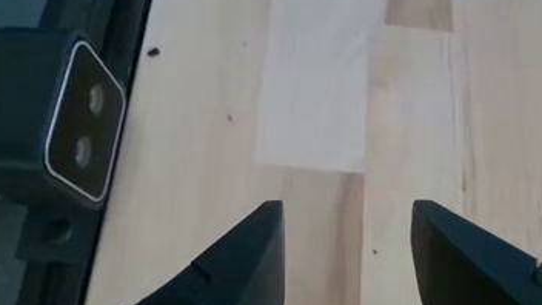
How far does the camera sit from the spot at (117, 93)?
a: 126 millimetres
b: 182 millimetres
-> b: 182 millimetres
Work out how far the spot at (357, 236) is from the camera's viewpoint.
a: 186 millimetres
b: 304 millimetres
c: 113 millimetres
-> a: 186 millimetres
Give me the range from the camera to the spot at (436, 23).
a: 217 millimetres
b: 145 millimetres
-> a: 217 millimetres
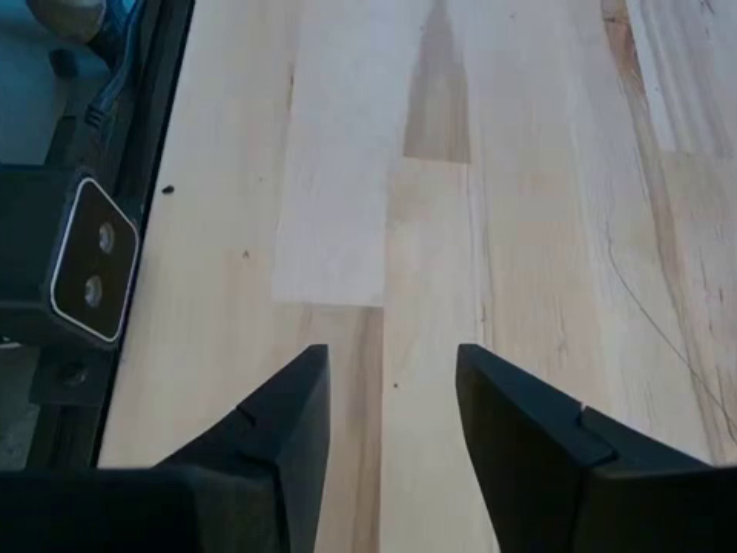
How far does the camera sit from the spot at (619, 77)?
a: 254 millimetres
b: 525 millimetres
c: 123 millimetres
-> a: 254 millimetres
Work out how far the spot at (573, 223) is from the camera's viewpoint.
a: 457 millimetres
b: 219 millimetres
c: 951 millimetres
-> b: 219 millimetres
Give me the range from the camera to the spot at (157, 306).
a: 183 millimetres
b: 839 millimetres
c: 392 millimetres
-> a: 183 millimetres
